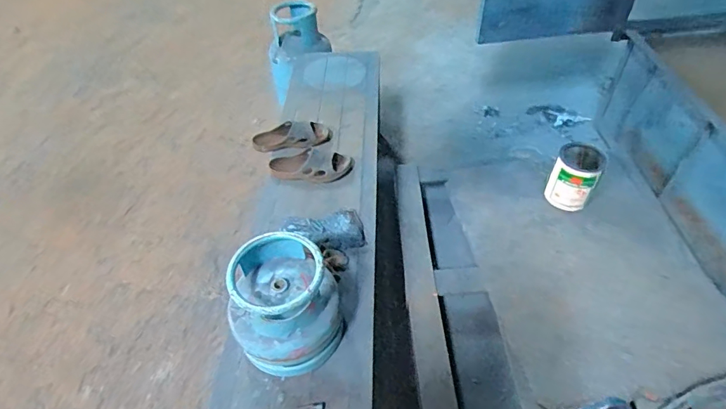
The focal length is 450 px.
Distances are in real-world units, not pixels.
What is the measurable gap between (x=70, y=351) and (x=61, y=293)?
0.874ft

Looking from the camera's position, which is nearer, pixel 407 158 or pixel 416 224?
pixel 416 224

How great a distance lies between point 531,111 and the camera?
89.43 inches

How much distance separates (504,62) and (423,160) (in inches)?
28.07

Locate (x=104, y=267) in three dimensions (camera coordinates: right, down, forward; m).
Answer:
(-1.093, 0.266, 1.869)

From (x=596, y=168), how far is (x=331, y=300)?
3.789ft

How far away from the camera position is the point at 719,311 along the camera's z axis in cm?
129.8

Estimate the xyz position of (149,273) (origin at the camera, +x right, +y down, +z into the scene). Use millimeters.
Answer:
(-872, 282, 1802)

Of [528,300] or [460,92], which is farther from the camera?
[460,92]

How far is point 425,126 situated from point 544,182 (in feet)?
2.204

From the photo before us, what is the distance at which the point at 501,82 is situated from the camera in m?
2.338

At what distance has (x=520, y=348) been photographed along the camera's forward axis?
1405mm

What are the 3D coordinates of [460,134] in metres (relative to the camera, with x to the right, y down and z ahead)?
(0.478, -0.344, 2.207)

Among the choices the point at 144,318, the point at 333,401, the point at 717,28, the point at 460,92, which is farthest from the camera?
the point at 460,92

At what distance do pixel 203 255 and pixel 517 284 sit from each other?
48.87 inches

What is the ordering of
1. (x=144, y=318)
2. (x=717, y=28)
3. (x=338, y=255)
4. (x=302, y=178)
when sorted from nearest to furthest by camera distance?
(x=338, y=255) < (x=302, y=178) < (x=144, y=318) < (x=717, y=28)

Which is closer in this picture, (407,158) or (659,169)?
(659,169)

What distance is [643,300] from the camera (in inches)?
53.53

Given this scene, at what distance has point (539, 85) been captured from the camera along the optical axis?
2.252 metres

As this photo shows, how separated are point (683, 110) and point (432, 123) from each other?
101.3cm

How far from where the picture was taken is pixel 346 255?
121.1cm

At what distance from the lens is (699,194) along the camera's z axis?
61.16 inches

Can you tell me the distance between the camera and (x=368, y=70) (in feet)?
6.416
